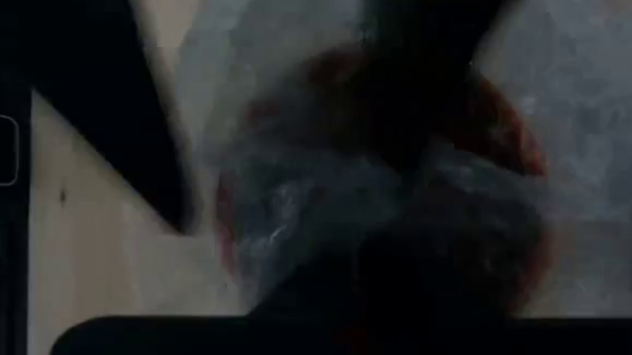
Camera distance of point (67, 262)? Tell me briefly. I'd say 21.3cm.
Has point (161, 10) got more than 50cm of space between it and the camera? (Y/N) N
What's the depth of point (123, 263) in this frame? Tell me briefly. 20.8cm or so.
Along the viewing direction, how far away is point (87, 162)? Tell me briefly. Roughly 21.8cm.
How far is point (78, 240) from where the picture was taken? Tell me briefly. Around 21.3cm.
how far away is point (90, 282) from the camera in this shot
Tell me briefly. Estimated at 21.0cm.
